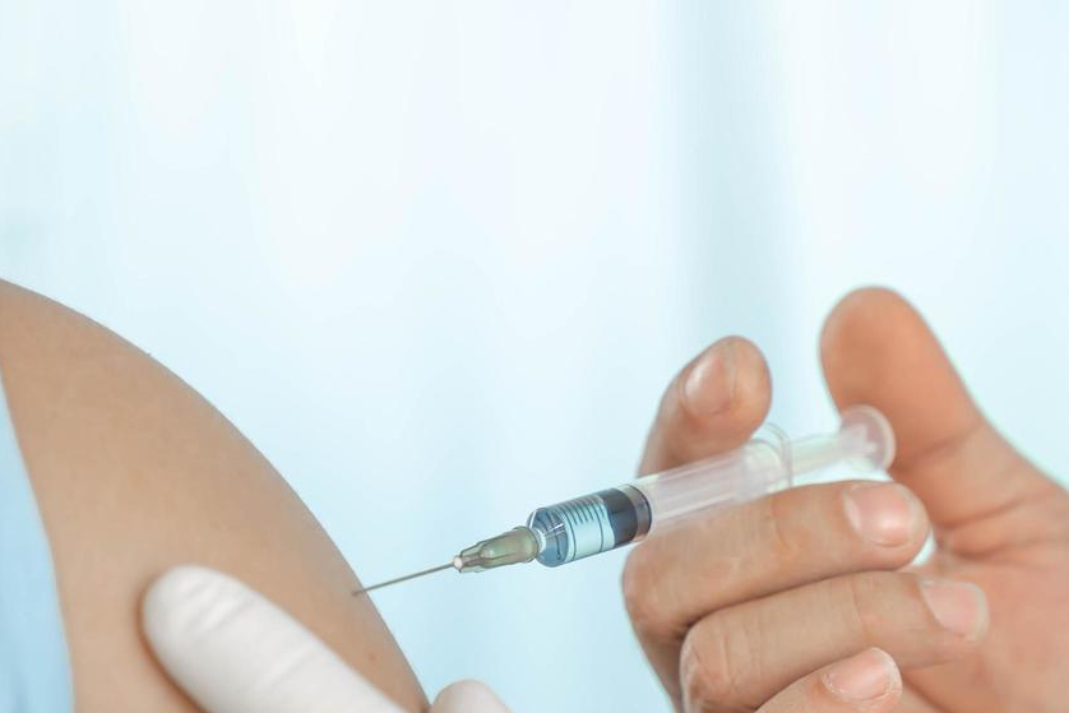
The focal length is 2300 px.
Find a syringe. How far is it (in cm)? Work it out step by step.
Position in the image: (676, 496)
Edge pixels: (361, 593), (889, 429)
Span in pixels = √((889 - 361)² + (593 - 429)²) = 553 px
Physical span ≈ 11.5 cm
Depth = focal length × physical span / span in pixels = 2300 × 11.5 / 553 = 47.8 cm
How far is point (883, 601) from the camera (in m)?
0.456
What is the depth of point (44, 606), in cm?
33.4
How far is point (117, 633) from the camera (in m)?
0.346
